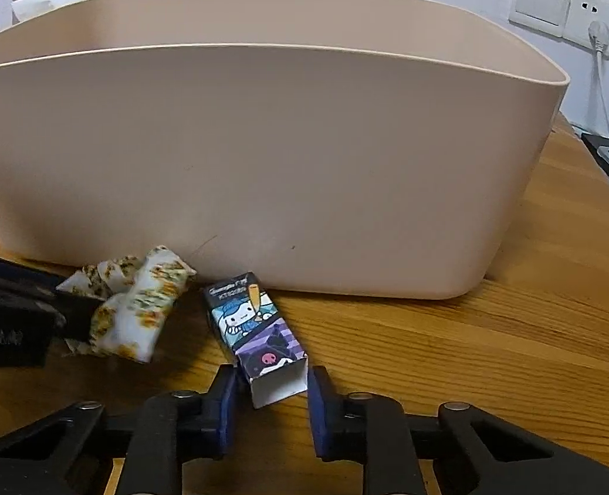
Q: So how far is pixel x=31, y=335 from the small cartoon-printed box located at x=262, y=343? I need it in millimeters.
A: 73 mm
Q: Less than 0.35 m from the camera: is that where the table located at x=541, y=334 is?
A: yes
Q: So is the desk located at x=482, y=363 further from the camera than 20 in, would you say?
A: no
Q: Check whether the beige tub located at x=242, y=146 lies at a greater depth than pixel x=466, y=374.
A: no
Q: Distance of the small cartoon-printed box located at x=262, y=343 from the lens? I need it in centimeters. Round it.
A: Estimated at 14 cm.
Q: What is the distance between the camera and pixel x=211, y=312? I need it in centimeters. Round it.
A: Approximately 17 cm.
